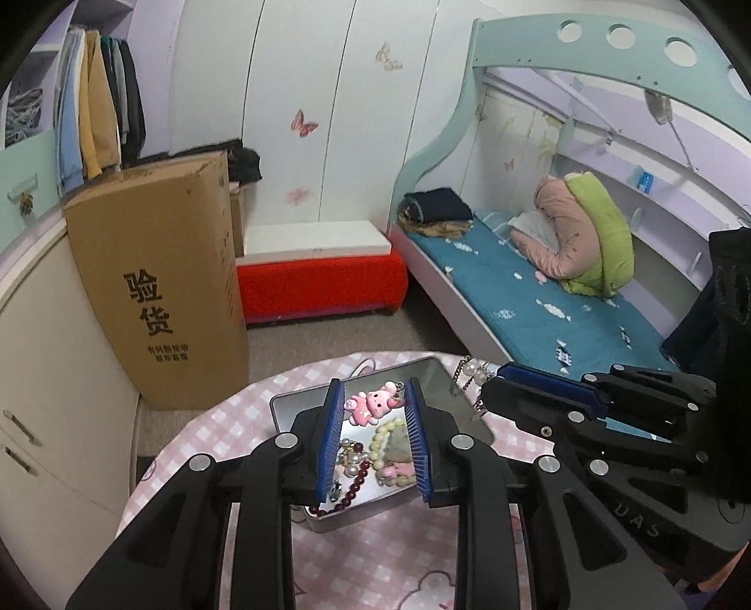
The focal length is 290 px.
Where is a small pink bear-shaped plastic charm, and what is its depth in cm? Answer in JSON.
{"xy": [361, 415], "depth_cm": 13.0}
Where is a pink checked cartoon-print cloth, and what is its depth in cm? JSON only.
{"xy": [394, 560], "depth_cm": 16.6}
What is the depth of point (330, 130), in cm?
115.4
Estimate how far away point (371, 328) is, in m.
1.45
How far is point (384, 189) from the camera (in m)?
1.45
